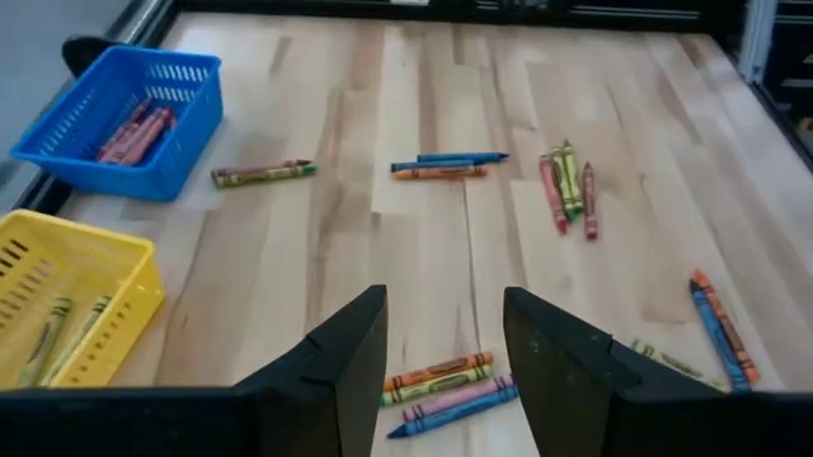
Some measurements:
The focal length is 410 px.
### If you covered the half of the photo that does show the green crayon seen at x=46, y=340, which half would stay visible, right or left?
right

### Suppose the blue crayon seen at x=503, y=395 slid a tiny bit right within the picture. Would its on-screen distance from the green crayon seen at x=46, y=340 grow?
yes

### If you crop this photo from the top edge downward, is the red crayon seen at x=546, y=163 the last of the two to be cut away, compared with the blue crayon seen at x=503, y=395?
no

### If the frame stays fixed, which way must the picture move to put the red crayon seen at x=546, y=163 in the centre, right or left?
left

